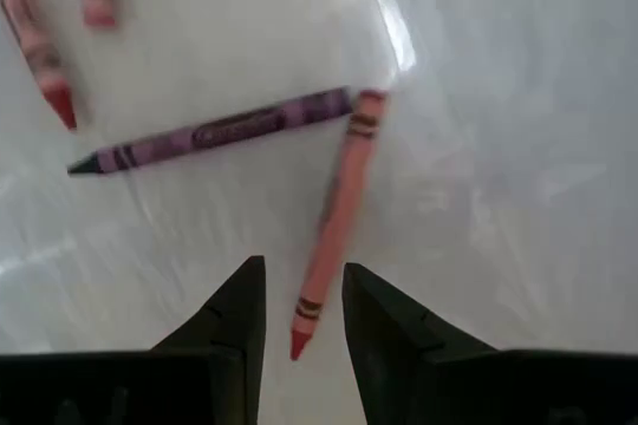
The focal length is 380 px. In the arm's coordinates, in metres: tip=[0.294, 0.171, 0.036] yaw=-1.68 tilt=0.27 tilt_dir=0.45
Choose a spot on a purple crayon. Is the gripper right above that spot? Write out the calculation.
Purple crayon: at (314, 108)
Going straight down, the gripper lands at: (310, 264)
Offset right in the picture ≈ 0.001 m
Offset up in the picture ≈ 0.050 m
Picture right, in the arm's axes = (cos(yaw), sin(yaw)) = (cos(-1.68), sin(-1.68)) = (-0.109, -0.994)
Picture up, in the arm's axes = (-sin(yaw), cos(yaw)) = (0.994, -0.109)
Move = offset right × picture right + offset up × picture up = 0.001 × (-0.109, -0.994) + 0.050 × (0.994, -0.109) = (0.050, -0.006) m
New position = tip + move = (0.294, 0.171) + (0.050, -0.006) = (0.344, 0.165) m
Distance to move = √(0.050² + (-0.006)²) = 0.050 m
Lined up (within 0.02 m)? 0.050 ≥ 0.02, so no
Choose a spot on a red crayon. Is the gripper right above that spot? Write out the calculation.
Red crayon: at (345, 190)
Going straight down, the gripper lands at: (310, 264)
Offset right in the picture ≈ 0.010 m
Offset up in the picture ≈ 0.025 m
Picture right, in the arm's axes = (cos(yaw), sin(yaw)) = (cos(-1.68), sin(-1.68)) = (-0.109, -0.994)
Picture up, in the arm's axes = (-sin(yaw), cos(yaw)) = (0.994, -0.109)
Move = offset right × picture right + offset up × picture up = 0.010 × (-0.109, -0.994) + 0.025 × (0.994, -0.109) = (0.024, -0.013) m
New position = tip + move = (0.294, 0.171) + (0.024, -0.013) = (0.318, 0.158) m
Distance to move = √(0.024² + (-0.013)²) = 0.027 m
Lined up (within 0.02 m)? 0.027 ≥ 0.02, so no
